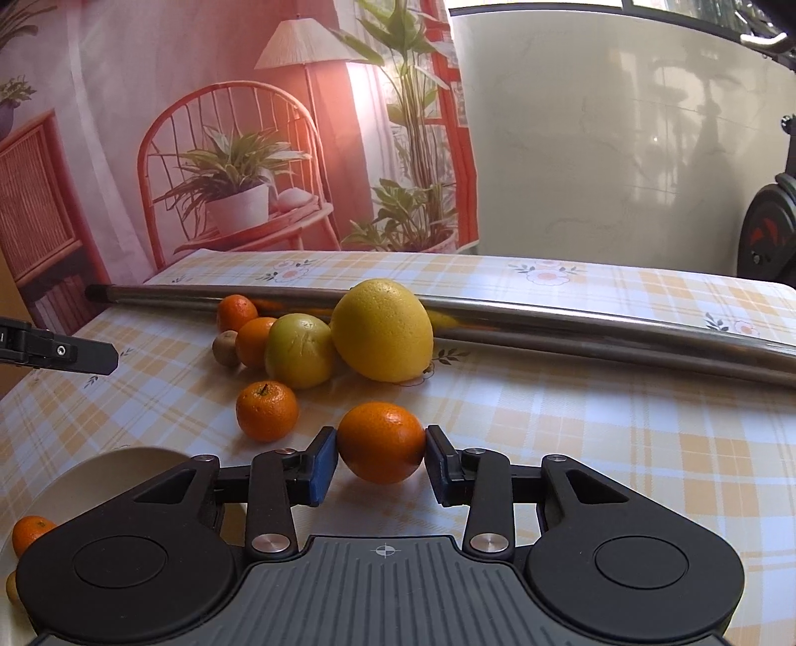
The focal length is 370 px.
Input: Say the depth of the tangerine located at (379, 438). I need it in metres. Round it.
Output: roughly 0.12 metres
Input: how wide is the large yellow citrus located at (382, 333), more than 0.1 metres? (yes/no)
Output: no
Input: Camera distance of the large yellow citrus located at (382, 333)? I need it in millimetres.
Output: roughly 191 millimetres
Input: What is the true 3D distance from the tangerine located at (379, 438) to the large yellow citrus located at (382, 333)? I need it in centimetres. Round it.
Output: roughly 8 centimetres
